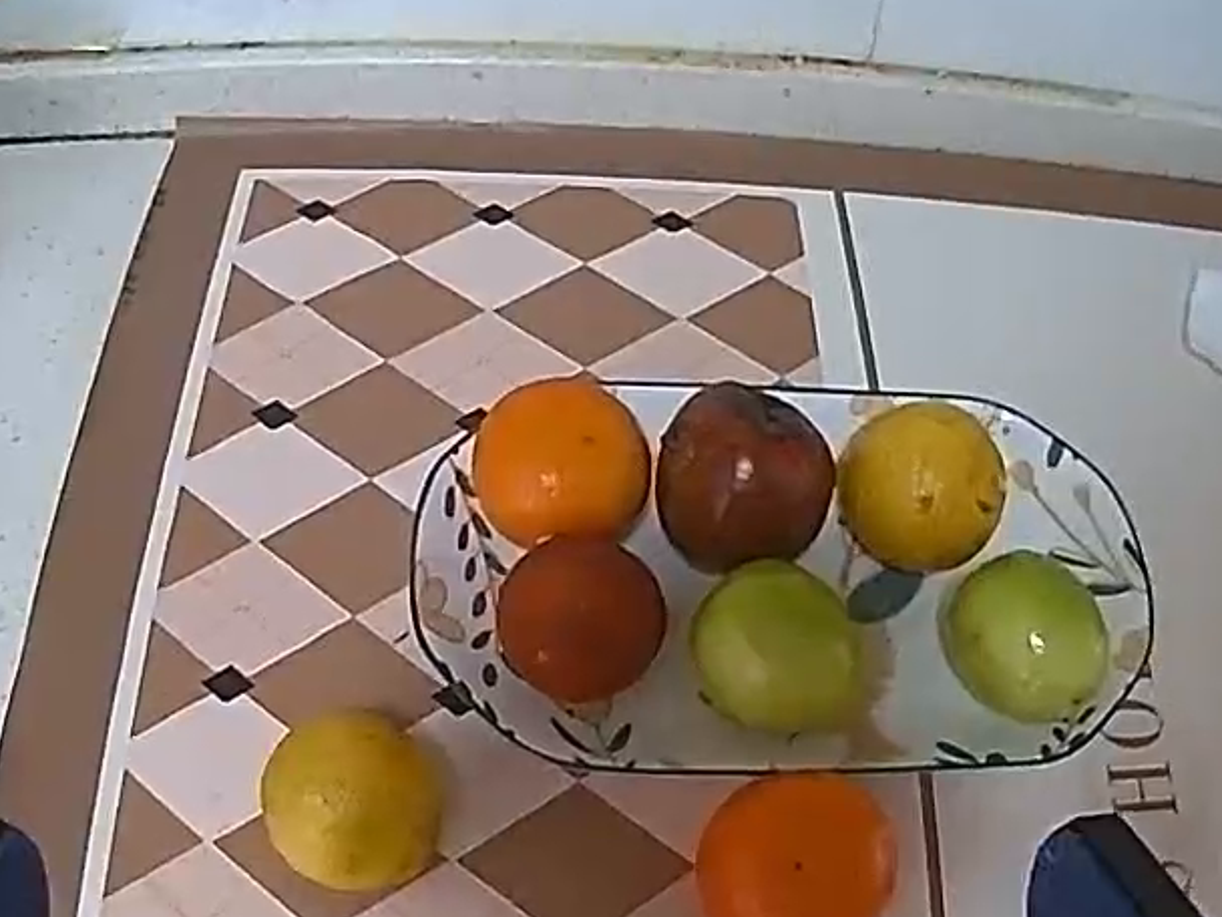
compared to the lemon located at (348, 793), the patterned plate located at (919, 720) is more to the right in this shot.
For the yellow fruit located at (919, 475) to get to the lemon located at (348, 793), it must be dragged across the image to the left.
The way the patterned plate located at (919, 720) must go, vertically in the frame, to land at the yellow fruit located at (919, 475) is up.
